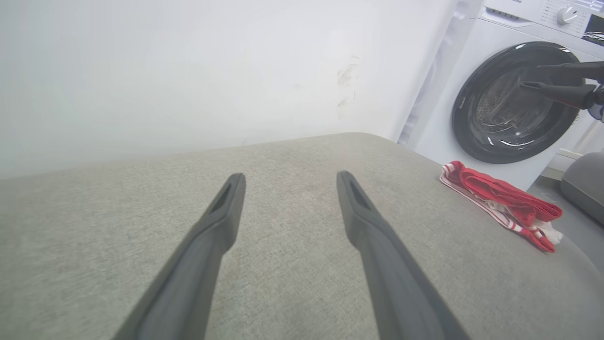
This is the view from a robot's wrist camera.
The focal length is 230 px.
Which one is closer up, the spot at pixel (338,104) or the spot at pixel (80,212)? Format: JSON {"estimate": "spot at pixel (80,212)"}
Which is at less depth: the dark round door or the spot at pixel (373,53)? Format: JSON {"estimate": "spot at pixel (373,53)"}
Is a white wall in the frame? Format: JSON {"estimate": true}
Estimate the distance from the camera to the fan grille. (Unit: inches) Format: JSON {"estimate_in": null}
